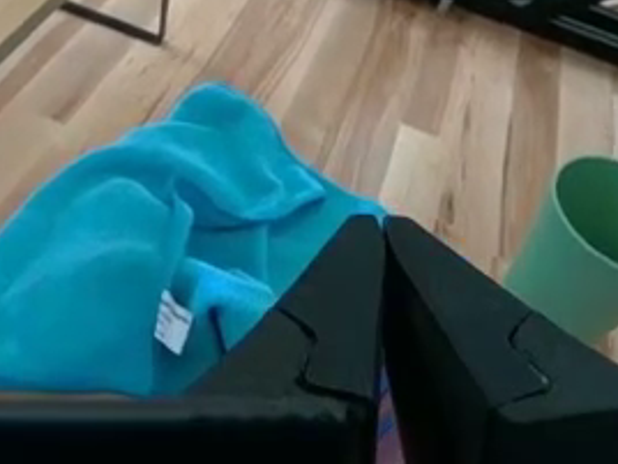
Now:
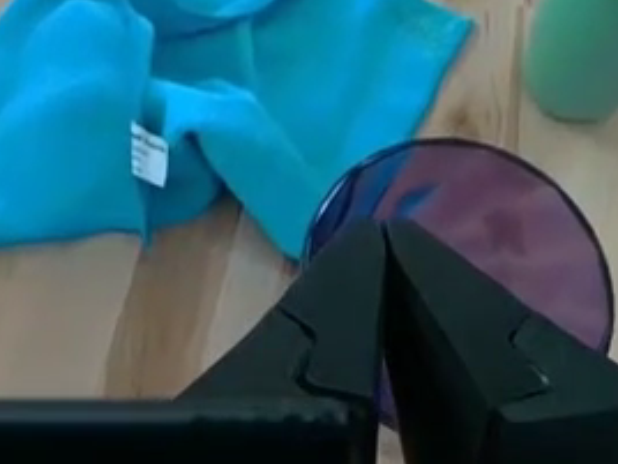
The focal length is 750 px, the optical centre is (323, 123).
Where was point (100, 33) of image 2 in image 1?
[142, 210]
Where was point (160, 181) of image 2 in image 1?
[177, 348]
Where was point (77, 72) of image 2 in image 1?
[116, 239]
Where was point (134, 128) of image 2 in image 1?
[165, 295]
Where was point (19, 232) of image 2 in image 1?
[26, 377]
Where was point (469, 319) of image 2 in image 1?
on the gripper
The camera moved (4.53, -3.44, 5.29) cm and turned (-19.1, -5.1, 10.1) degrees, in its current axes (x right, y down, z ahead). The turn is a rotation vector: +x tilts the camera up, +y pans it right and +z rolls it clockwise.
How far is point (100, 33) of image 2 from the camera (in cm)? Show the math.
In image 1: (142, 210)
Lens distortion: small
With the camera's turn undone = (142, 210) rotated by (19.1, 5.1, -10.1) degrees = (206, -16)
Shift in x = 206 - 100 = 106 px
Pixels from centre = 206 - 323 = -117 px
Depth = (focal length · move right - pixels from centre · move ahead) / shift = (750 · 4.53 - (-117) · 5.29) / 106 = (3397.5 - (-618.93)) / 106 = 4016.43 / 106 = 37.9 cm
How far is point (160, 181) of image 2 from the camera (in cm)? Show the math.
In image 1: (177, 348)
Lens distortion: small
With the camera's turn undone = (177, 348) rotated by (19.1, 5.1, -10.1) degrees = (268, 107)
Shift in x = 268 - 160 = 108 px
Pixels from centre = 268 - 323 = -55 px
Depth = (focal length · move right - pixels from centre · move ahead) / shift = (750 · 4.53 - (-55) · 5.29) / 108 = (3397.5 - (-290.95)) / 108 = 3688.45 / 108 = 34.2 cm
